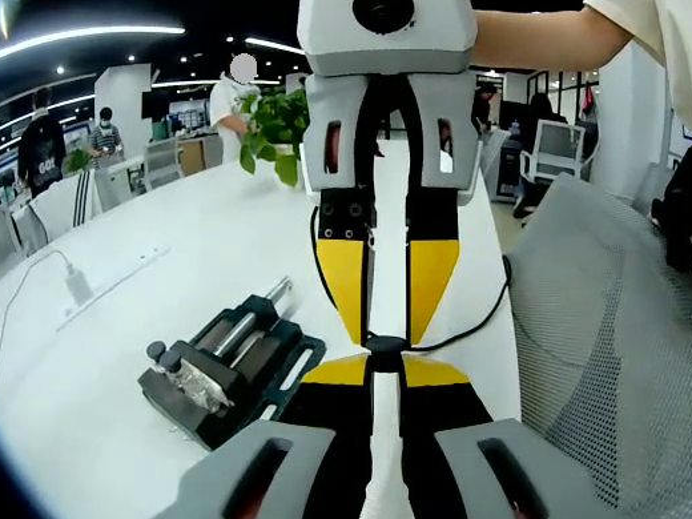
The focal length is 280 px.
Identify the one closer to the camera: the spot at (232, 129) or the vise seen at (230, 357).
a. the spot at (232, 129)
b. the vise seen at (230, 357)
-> b. the vise seen at (230, 357)
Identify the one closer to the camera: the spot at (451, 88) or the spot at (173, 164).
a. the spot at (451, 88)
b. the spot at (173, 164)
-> a. the spot at (451, 88)
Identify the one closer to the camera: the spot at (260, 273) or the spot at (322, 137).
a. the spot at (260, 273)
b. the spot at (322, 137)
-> b. the spot at (322, 137)
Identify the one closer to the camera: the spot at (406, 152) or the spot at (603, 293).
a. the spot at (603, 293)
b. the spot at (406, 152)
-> a. the spot at (603, 293)
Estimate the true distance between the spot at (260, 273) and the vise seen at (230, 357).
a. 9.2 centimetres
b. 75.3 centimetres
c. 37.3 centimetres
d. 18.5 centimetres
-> d. 18.5 centimetres
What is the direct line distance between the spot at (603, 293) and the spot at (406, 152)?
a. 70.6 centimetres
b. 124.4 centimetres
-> b. 124.4 centimetres
